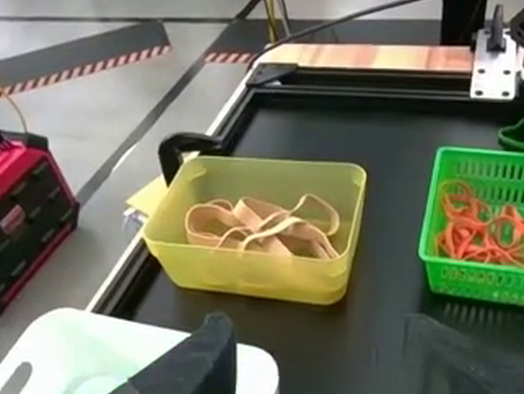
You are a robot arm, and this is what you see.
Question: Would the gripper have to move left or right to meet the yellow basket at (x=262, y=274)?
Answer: left

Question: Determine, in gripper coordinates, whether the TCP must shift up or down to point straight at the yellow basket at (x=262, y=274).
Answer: down

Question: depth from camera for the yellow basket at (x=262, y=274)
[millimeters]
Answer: 454mm

